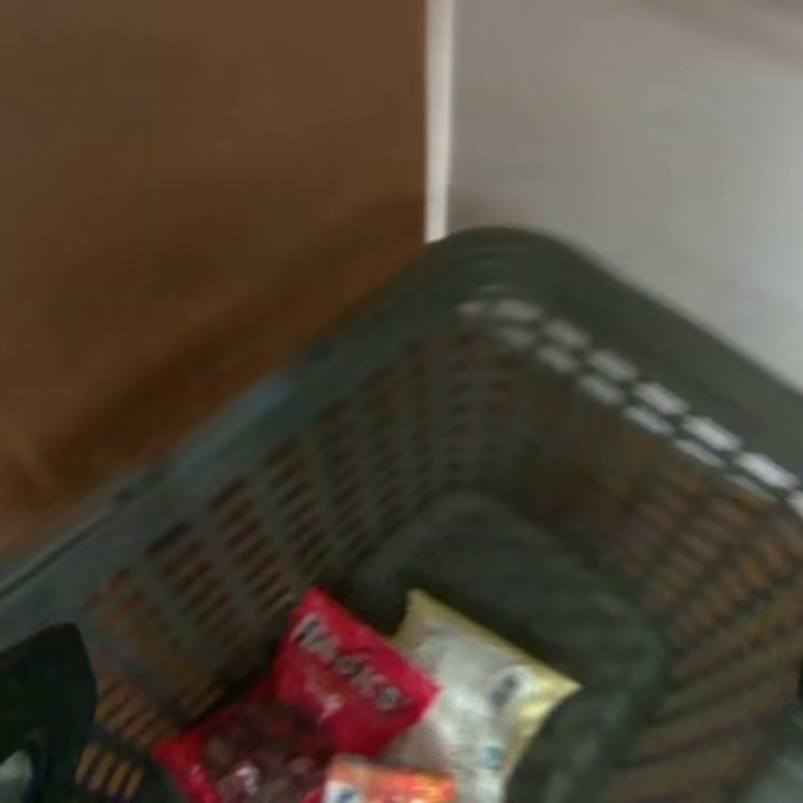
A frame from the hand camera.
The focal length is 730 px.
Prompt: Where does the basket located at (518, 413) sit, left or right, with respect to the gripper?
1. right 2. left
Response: 1

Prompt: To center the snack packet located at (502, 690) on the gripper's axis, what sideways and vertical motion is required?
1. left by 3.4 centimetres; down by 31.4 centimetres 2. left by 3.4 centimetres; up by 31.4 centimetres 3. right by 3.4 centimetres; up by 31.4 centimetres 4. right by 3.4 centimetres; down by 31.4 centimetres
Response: 4

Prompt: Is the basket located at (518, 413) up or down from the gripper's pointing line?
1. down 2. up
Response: 1

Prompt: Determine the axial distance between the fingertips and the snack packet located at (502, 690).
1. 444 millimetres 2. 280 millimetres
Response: 2

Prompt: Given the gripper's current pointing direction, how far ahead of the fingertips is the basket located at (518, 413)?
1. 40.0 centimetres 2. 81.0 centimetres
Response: 1

